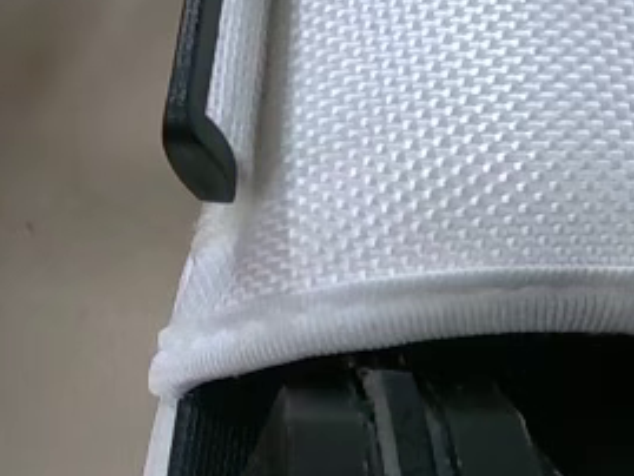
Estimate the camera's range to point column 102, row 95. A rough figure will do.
15 centimetres
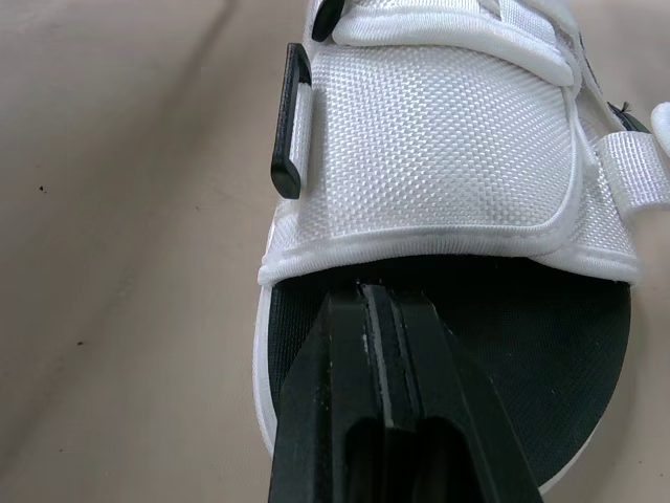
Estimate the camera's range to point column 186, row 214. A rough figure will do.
13 centimetres
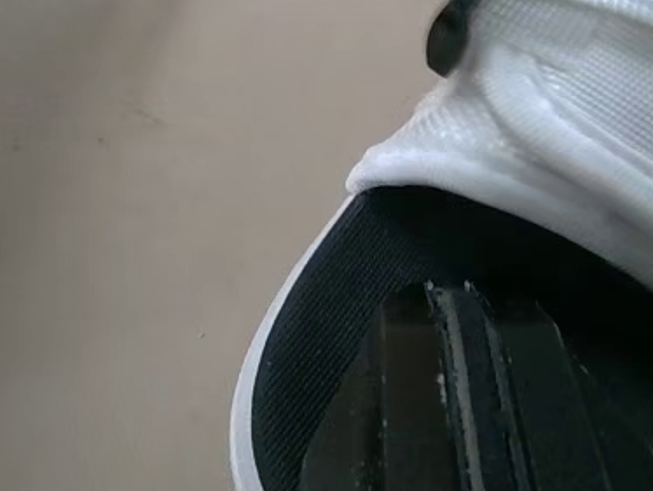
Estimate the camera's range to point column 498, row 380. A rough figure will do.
6 centimetres
